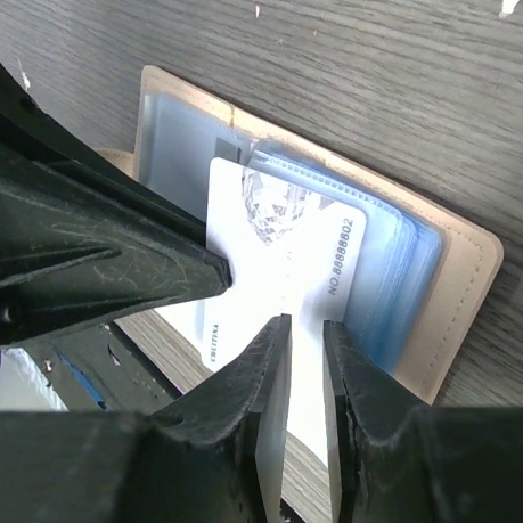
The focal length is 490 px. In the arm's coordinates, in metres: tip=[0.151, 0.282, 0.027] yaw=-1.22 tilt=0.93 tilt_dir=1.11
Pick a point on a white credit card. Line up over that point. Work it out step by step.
White credit card: at (284, 233)
Spot straight below the gripper: (315, 326)
Offset right in the image: about -0.009 m
Offset up in the image: about 0.029 m
Image right, in the arm's axes = (cos(yaw), sin(yaw)) = (cos(-1.22), sin(-1.22)) = (0.344, -0.939)
Image up, in the arm's axes = (-sin(yaw), cos(yaw)) = (0.939, 0.344)
Move = offset right * image right + offset up * image up = -0.009 * (0.344, -0.939) + 0.029 * (0.939, 0.344) = (0.024, 0.018) m
Goal = tip + move = (0.151, 0.282) + (0.024, 0.018) = (0.175, 0.300) m
Length of the move = sqrt(0.024^2 + 0.018^2) = 0.030 m
Lined up before moving (within 0.02 m)? 0.030 >= 0.02, so no
